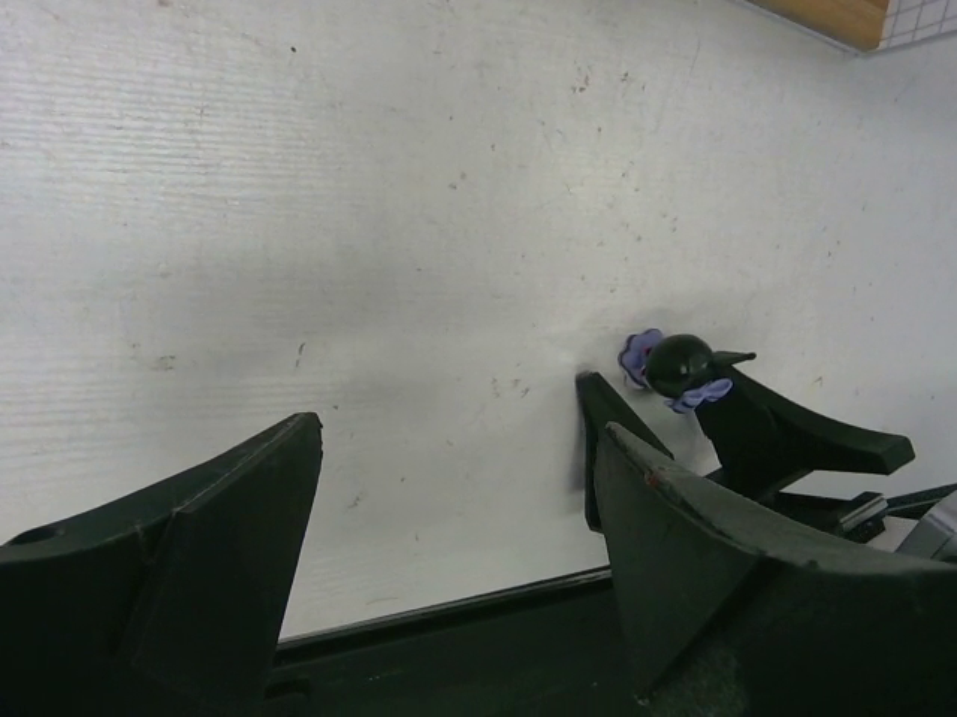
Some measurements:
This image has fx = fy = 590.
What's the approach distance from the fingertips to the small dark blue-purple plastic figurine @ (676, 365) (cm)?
about 10.2 cm
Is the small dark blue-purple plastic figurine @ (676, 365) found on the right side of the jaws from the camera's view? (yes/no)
yes
